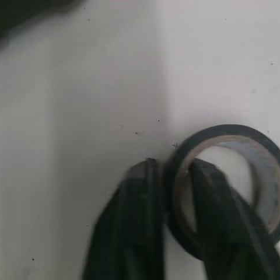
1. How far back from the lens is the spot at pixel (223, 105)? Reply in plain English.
10.2 cm.
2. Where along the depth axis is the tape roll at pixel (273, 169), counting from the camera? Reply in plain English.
Around 8.7 cm.
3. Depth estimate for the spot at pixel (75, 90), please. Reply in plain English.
It's 10.4 cm away.
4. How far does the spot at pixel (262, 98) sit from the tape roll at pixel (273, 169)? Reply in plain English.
I get 3.5 cm.
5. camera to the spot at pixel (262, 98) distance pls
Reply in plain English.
10.3 cm, roughly.
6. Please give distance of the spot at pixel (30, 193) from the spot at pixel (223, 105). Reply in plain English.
My estimate is 9.2 cm.
